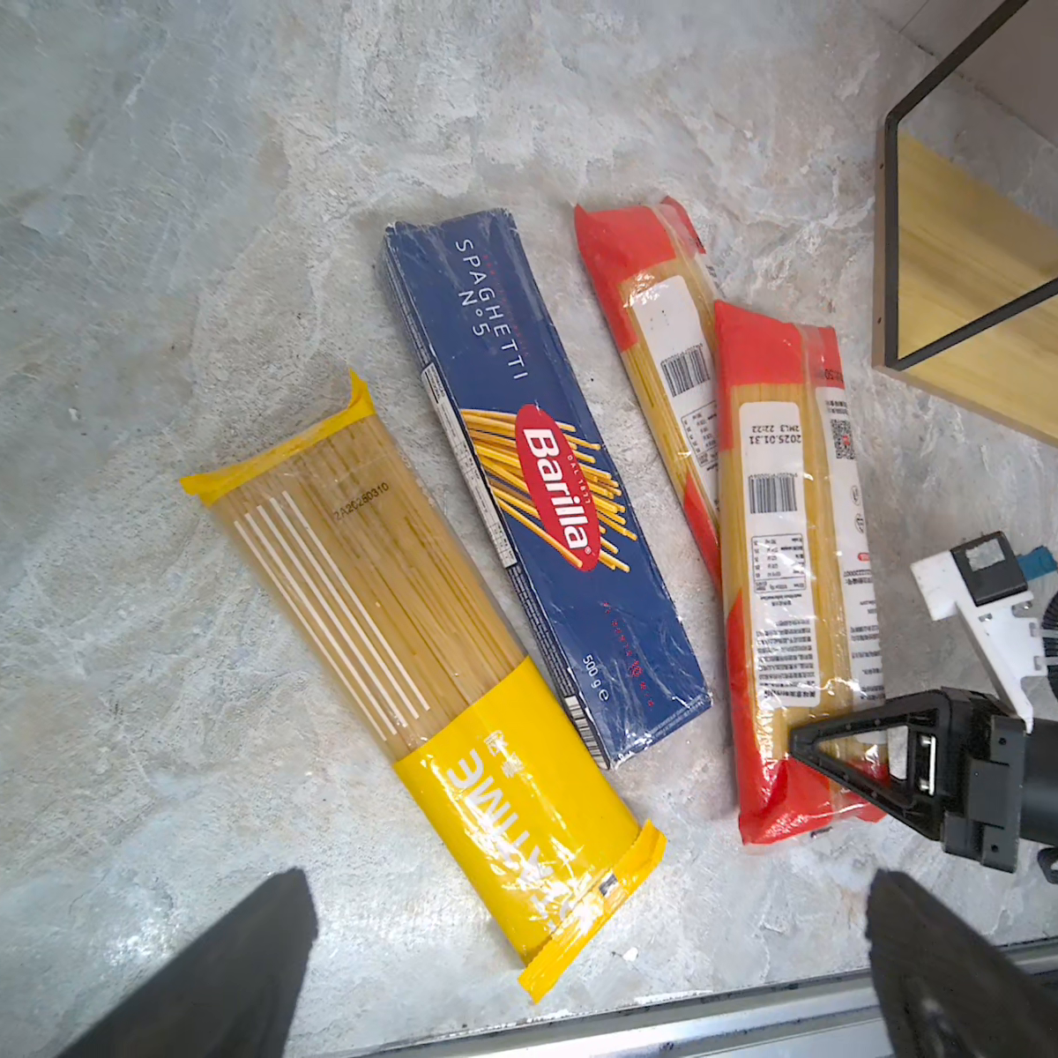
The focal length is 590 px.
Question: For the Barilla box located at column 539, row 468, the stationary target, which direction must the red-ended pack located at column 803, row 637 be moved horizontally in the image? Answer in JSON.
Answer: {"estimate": "left"}

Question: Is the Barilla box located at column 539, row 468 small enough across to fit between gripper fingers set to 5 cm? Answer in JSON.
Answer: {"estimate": false}

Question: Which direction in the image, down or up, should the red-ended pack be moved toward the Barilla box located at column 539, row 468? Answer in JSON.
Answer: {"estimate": "up"}

